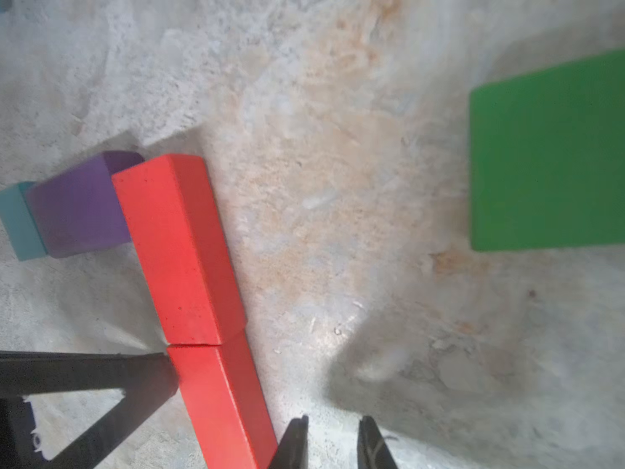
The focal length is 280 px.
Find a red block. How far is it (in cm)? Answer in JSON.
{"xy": [164, 192], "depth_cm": 9.1}
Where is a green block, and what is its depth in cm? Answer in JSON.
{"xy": [571, 129], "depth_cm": 5.0}
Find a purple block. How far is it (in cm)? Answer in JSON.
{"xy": [75, 207], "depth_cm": 11.1}
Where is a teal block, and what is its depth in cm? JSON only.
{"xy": [21, 216], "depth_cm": 12.8}
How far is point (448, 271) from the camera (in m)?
0.079
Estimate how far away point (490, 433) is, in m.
0.087
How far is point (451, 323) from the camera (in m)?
0.083
